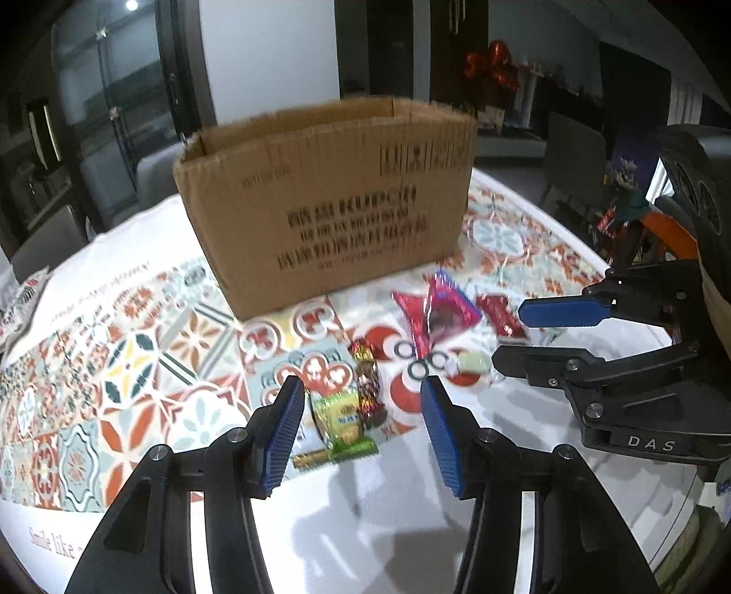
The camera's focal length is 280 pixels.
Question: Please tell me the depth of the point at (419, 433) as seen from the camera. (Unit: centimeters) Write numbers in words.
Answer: Seventeen centimetres.

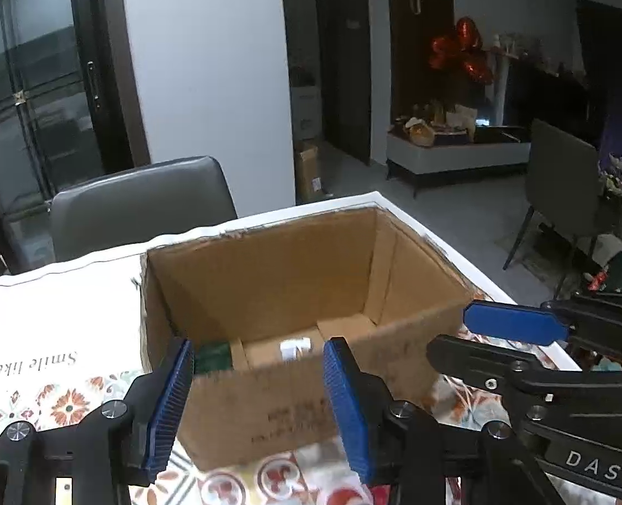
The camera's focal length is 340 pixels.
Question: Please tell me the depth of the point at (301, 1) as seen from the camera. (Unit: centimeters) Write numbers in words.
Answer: Two hundred eighty-one centimetres.

